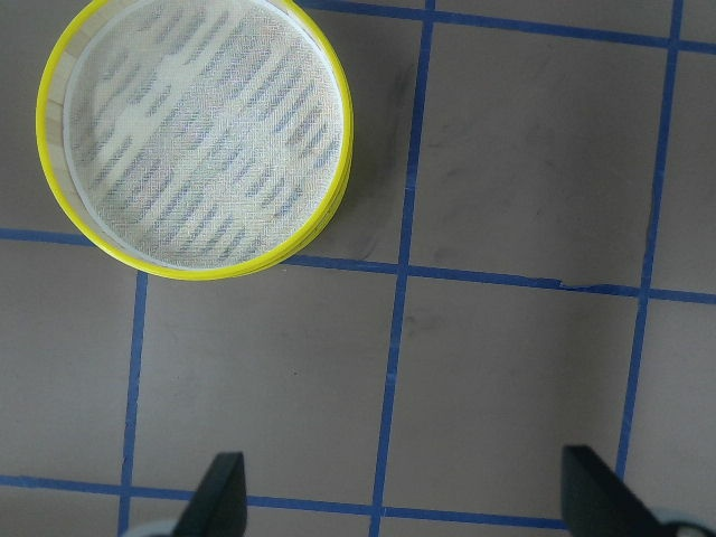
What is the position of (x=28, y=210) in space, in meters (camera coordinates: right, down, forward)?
(-0.312, -0.050, 0.477)

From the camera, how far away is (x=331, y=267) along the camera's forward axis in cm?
49.1

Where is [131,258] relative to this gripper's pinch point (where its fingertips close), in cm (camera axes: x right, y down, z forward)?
(-17.9, -6.4, 21.3)

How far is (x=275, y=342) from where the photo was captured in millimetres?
494

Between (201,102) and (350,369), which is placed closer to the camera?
(201,102)

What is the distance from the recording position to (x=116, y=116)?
392 mm

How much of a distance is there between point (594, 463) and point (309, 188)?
30.6 cm

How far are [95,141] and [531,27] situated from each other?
39.3 cm

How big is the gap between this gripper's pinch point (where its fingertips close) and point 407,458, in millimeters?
370

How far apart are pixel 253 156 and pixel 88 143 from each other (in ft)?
0.41

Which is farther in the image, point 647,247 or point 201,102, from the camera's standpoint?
point 647,247

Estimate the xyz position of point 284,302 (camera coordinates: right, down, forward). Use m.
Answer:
(-0.076, 0.036, 0.492)

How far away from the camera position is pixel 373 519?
0.51 metres

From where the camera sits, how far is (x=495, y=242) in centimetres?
49.4

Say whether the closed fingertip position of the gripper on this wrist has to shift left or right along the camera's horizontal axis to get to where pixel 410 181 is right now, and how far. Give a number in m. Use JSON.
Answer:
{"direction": "right", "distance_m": 0.032}

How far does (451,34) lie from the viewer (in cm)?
48.0

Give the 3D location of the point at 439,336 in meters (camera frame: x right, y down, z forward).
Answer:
(0.072, 0.069, 0.499)

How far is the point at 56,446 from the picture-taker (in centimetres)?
49.4

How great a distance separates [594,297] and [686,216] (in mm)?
118

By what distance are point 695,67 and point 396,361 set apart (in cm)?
40.0

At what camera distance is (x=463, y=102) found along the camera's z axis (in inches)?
19.08

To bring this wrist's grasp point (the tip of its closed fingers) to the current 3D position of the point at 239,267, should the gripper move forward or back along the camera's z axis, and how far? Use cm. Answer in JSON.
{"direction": "forward", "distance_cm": 21.4}

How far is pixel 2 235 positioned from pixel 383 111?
0.37 metres

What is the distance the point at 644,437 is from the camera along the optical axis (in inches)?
20.17

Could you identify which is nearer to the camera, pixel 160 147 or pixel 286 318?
pixel 160 147
